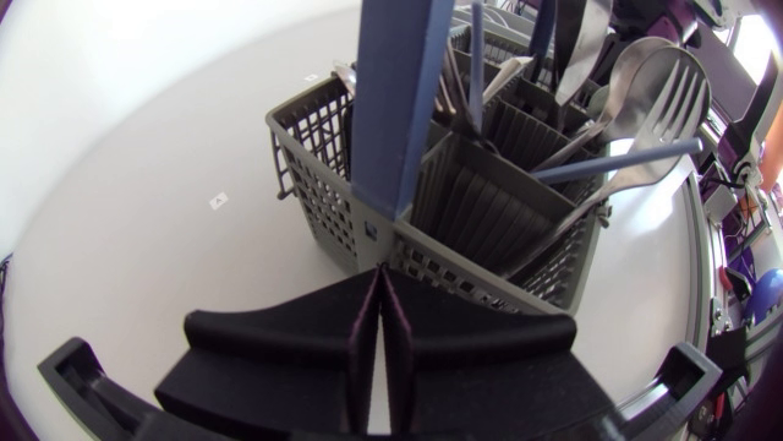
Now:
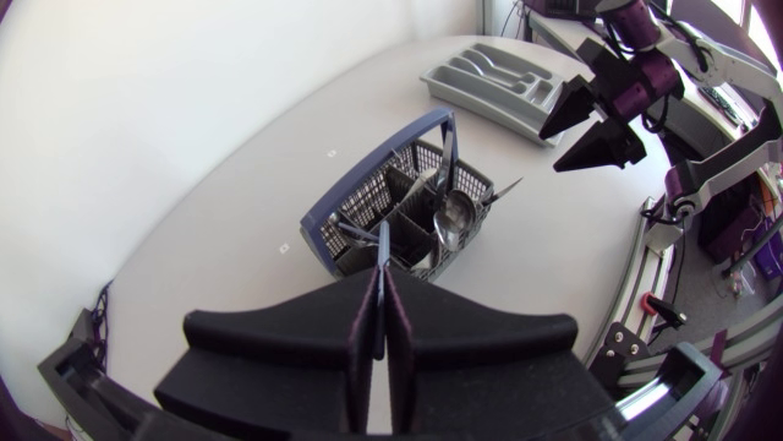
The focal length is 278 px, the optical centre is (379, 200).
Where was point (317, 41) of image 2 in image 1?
out of view
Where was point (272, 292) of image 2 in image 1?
[186, 285]
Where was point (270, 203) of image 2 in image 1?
[206, 138]
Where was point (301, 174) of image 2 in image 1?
[260, 101]
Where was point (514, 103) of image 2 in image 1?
hidden
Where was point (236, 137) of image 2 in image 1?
[178, 68]
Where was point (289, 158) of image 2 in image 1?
[244, 85]
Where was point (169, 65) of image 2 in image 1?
out of view
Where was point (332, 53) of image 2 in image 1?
out of view
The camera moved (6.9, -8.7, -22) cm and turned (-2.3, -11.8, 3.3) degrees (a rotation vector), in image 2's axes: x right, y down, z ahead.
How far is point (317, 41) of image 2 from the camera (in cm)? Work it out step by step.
Same point in image 1: out of view, so can't triangulate
Estimated depth ≈ 70.0 cm
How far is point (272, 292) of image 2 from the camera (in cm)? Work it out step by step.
Same point in image 1: (186, 285)
Lens distortion: too large to triangulate
Estimated depth ≈ 43.2 cm
